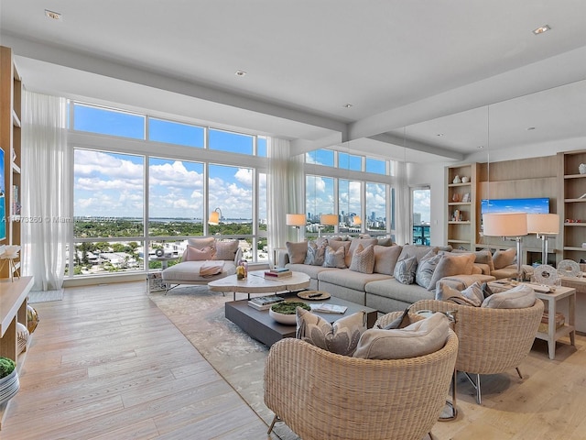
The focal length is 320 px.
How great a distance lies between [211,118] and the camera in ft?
18.5

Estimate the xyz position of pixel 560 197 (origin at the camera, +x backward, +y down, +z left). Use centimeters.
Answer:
(-366, -25, -303)

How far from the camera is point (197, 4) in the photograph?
9.43 feet

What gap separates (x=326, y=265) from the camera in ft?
17.4

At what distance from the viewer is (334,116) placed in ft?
19.7

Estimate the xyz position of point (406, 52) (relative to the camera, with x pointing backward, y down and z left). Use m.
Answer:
(-3.64, -1.88, -1.28)

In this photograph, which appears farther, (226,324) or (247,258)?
(247,258)

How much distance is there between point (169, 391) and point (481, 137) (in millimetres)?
4634

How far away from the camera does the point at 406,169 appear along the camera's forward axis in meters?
5.47

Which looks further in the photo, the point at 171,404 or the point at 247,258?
the point at 247,258

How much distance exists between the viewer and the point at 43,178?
5141 millimetres

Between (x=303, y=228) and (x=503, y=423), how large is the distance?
19.5 feet

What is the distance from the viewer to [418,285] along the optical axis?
377 centimetres

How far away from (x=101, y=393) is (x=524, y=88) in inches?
208

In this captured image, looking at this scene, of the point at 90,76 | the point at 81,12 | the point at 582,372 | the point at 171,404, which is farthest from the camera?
the point at 90,76

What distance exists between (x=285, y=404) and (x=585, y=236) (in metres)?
3.76

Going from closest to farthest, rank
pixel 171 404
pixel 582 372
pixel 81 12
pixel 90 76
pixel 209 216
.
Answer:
pixel 171 404, pixel 582 372, pixel 81 12, pixel 90 76, pixel 209 216

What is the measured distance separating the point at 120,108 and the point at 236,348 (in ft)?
16.5

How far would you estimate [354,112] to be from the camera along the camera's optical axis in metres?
5.71

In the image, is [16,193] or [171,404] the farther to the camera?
[16,193]

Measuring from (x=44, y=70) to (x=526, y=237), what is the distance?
610 cm

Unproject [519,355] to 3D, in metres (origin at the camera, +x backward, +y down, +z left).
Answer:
(-2.19, 0.92, -1.54)

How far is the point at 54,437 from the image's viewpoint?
178 cm
